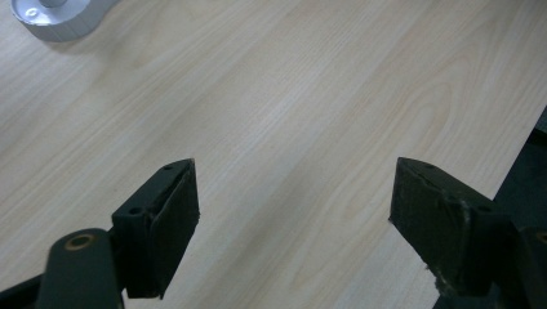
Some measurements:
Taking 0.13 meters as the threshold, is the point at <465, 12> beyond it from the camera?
yes
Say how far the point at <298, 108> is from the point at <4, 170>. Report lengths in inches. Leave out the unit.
7.5
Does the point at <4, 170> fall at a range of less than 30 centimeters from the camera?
yes
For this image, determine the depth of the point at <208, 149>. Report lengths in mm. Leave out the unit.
181
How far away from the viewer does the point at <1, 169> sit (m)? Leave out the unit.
0.174
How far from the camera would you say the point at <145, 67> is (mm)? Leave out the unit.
200
